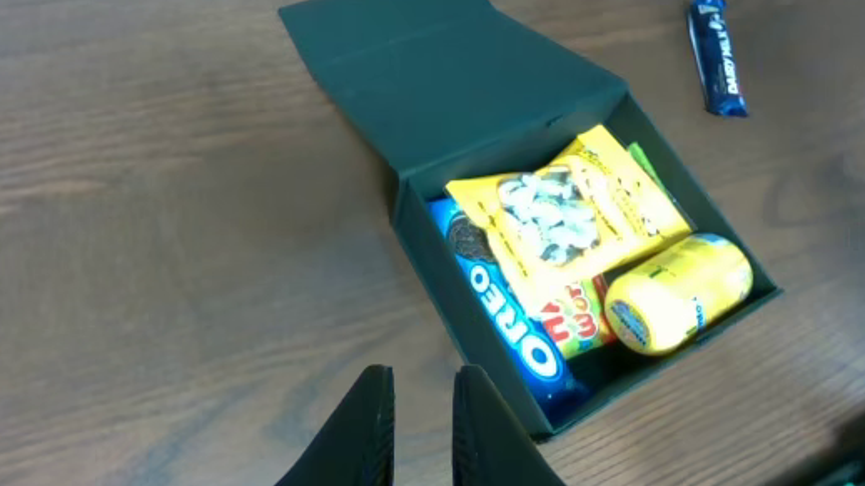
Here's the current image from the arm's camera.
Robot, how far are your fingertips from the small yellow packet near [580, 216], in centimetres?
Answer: 33.0 centimetres
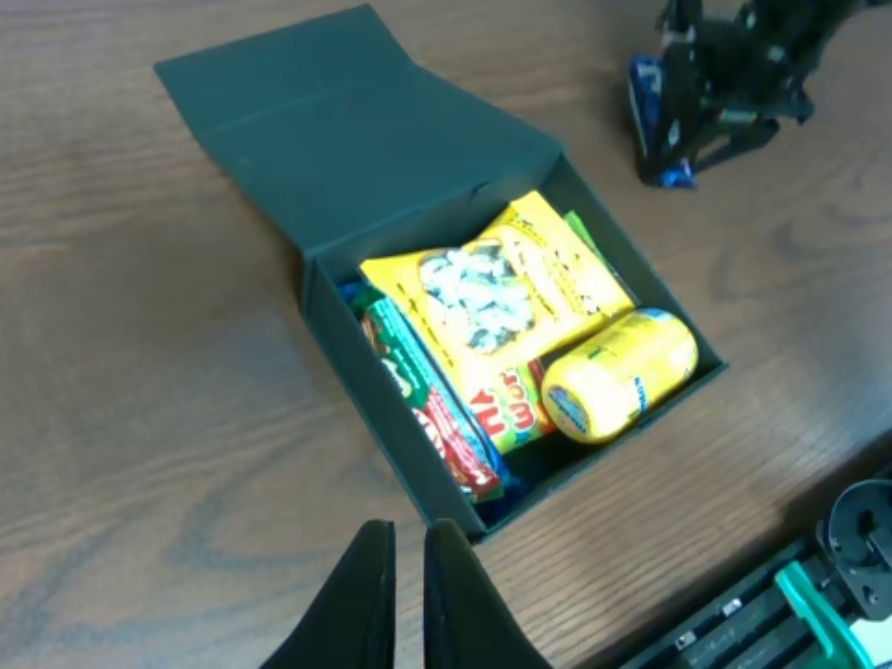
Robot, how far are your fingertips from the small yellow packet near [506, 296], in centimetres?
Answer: 31.5 centimetres
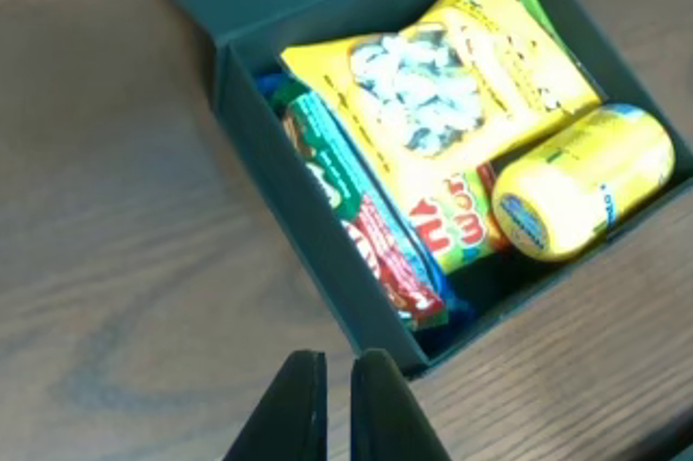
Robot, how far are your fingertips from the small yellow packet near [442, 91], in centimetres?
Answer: 31.2 centimetres
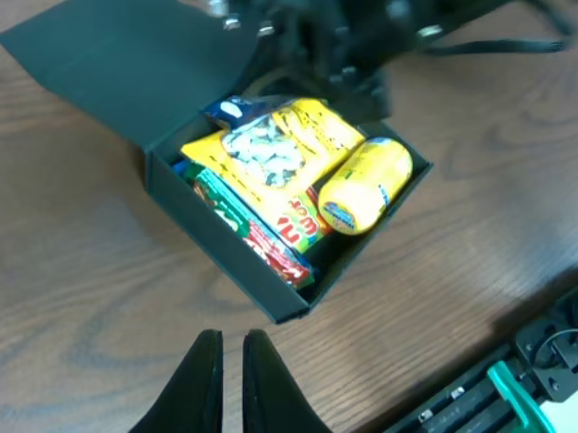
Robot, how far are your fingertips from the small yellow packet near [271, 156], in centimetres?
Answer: 31.8 centimetres
